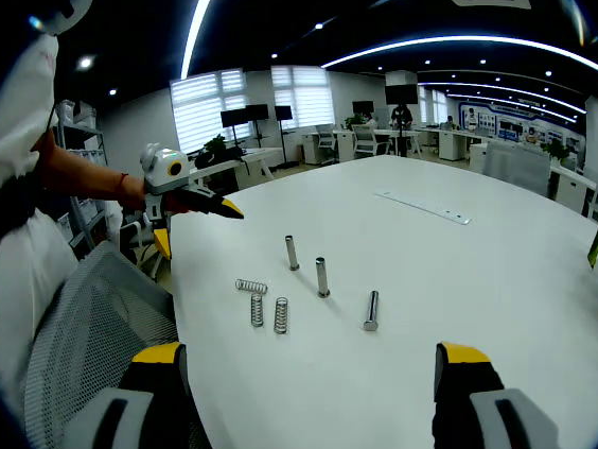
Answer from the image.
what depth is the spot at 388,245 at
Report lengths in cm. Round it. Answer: 38
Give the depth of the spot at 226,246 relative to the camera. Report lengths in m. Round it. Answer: 0.48
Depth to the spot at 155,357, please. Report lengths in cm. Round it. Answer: 7
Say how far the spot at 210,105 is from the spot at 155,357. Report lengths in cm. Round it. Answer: 498
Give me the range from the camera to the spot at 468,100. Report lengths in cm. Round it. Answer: 532
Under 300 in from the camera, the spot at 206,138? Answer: yes
